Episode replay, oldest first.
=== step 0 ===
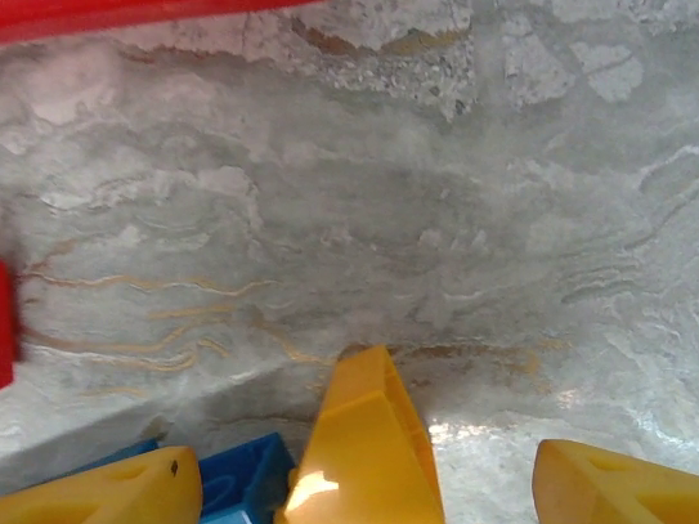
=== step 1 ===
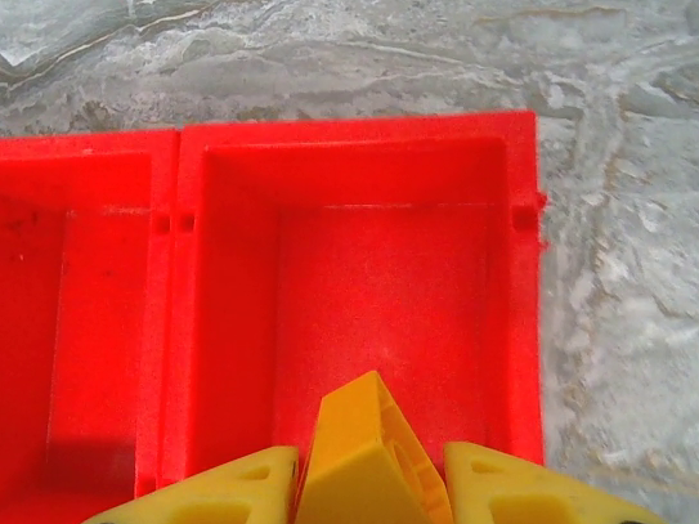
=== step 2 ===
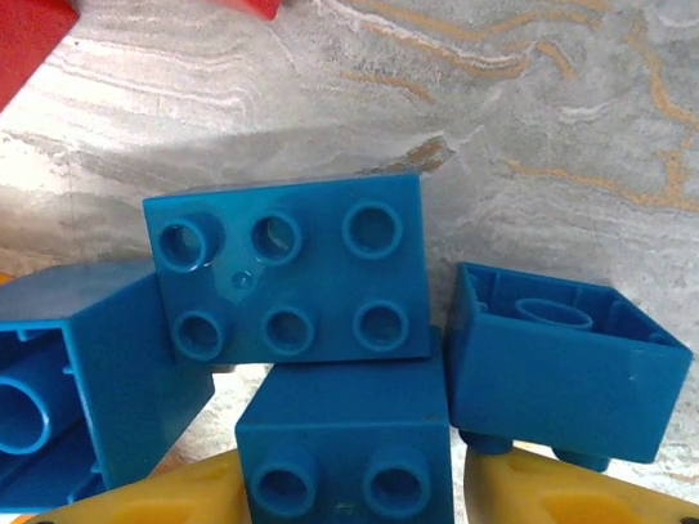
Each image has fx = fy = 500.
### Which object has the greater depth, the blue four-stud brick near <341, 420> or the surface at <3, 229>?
the surface at <3, 229>

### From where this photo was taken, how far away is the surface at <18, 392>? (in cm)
8.0 cm

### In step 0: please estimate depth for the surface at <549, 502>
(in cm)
8.4 cm

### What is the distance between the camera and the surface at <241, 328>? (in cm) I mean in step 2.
8.8 cm

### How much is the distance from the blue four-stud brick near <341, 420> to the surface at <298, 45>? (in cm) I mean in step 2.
6.8 cm

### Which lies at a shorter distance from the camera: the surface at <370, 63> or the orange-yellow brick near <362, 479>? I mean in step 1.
the orange-yellow brick near <362, 479>

